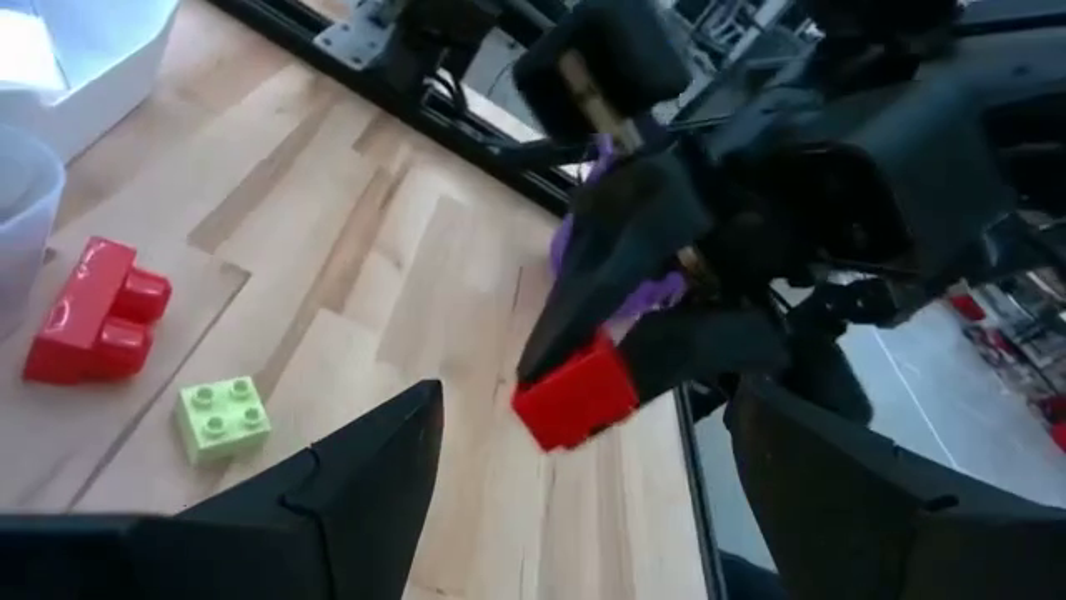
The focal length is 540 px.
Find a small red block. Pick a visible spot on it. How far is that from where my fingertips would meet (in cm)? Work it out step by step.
Where the fingertips would meet: pixel (587, 399), depth ~ 11.0 cm
Small red block: pixel (578, 400), depth ~ 15.5 cm
Ahead = object depth - fingertip depth = 15.5 - 11.0 = 4.5 cm
Right of the fingertips ~ 0.2 cm
Down from the fingertips ~ 0.8 cm
Distance = sqrt(ahead**2 + right**2 + down**2) = sqrt(4.5**2 + 0.2**2 + 0.8**2) = 4.6 cm
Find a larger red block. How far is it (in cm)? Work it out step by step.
Location: (94, 335)
Edges: (76, 382), (129, 249)
Apparent size = sqrt((129 - 76)**2 + (382 - 249)**2) = 143 px
Real size ~ 6.6 cm
Distance from the camera = focal length * real size / apparent size = 540 * 6.6 / 143 = 24.9 cm
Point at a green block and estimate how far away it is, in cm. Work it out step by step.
Location: (220, 414)
Edges: (209, 383), (233, 454)
Apparent size = sqrt((233 - 209)**2 + (454 - 383)**2) = 75 px
Real size ~ 3.5 cm
Distance from the camera = focal length * real size / apparent size = 540 * 3.5 / 75 = 25.2 cm
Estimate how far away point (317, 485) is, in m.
0.064
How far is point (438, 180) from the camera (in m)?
0.524
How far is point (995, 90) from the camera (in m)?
0.170
